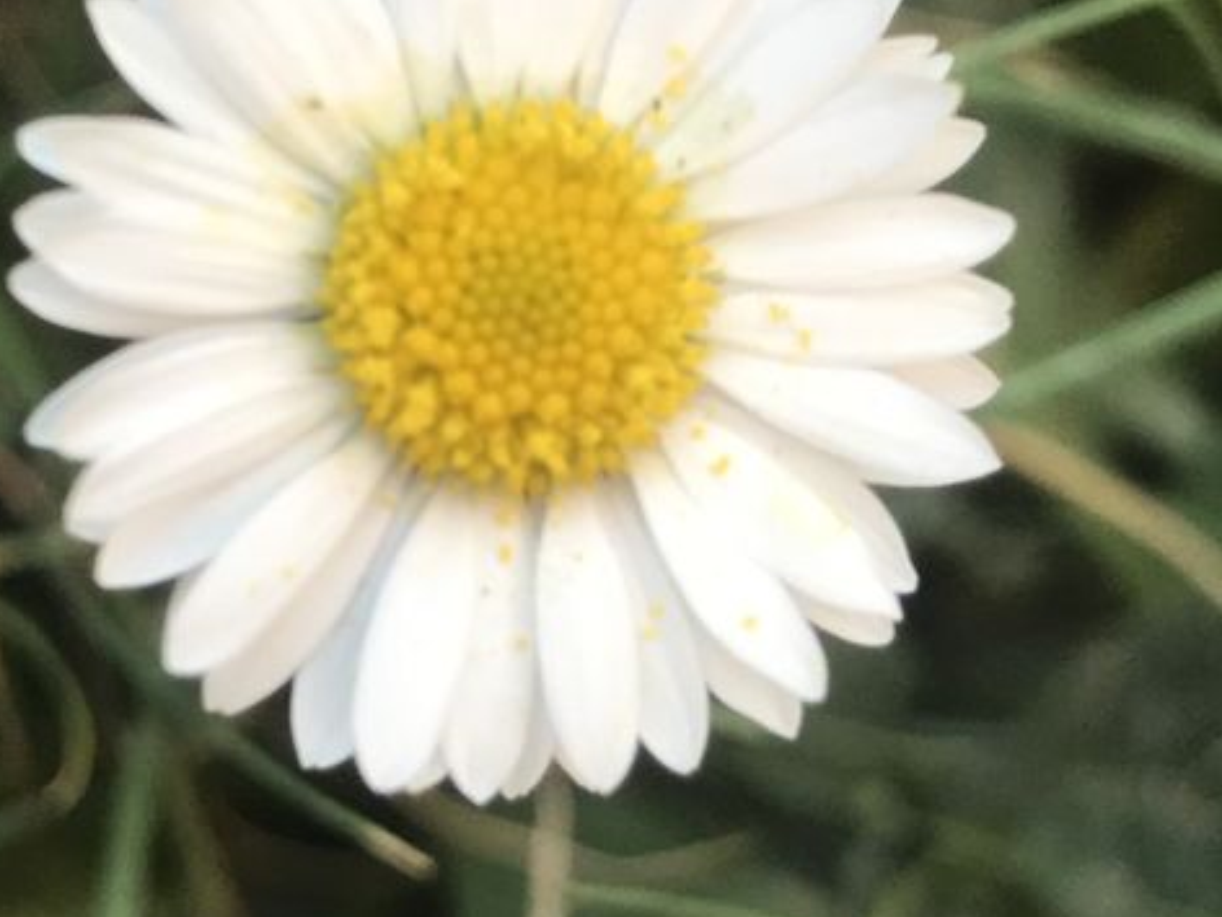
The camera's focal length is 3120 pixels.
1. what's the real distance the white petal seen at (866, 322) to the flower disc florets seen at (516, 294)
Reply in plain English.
Approximately 7 mm.
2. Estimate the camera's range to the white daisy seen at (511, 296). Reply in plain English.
Looks like 66 mm.
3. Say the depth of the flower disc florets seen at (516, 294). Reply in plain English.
That's 66 mm.
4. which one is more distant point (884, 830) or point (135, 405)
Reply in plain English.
It's point (884, 830).
